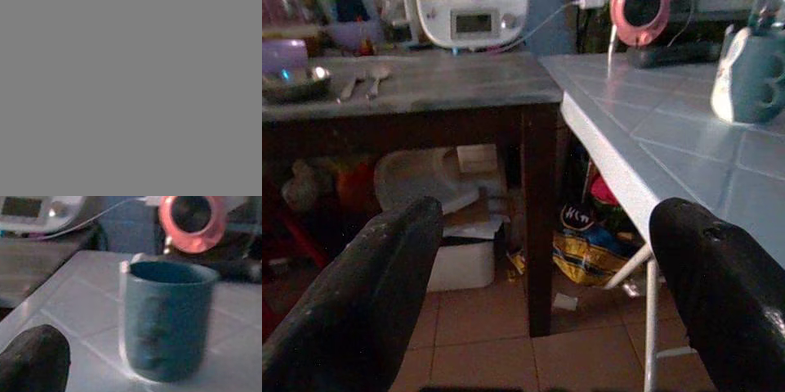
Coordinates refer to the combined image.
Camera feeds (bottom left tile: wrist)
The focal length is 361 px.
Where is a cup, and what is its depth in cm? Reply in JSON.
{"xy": [166, 320], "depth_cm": 28.7}
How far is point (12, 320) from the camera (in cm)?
44.0
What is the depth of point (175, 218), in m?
0.74
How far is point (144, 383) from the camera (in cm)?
34.3
